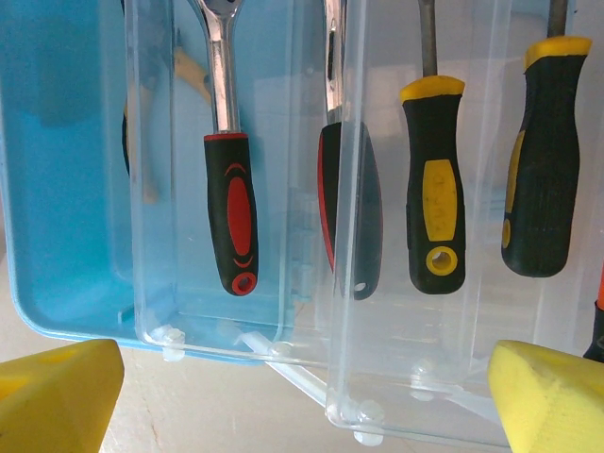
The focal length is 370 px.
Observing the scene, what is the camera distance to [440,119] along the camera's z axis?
100mm

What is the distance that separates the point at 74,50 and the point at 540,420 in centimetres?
27.6

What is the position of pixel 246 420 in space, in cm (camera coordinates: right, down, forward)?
(-3.8, 13.9, 26.5)

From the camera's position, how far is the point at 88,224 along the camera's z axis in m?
0.238

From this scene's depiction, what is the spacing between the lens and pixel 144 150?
0.795ft

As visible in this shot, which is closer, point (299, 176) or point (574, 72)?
point (574, 72)

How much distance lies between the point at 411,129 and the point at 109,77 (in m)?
0.218

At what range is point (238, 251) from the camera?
0.149 m

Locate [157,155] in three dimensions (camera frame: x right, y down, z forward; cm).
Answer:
(-9.4, -4.7, 24.2)

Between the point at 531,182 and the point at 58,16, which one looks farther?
the point at 58,16

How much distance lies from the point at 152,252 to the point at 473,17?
0.240 m

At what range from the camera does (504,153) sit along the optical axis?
203 millimetres

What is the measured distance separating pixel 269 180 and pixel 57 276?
13.8 centimetres

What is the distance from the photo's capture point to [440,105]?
0.100m

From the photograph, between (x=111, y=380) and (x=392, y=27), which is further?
(x=392, y=27)

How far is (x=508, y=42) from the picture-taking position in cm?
19.5

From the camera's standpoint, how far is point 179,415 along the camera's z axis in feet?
0.903

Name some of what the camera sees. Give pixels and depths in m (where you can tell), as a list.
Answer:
- clear lid (406,377)
- red-and-black-handled wrench (231,217): 0.146 m
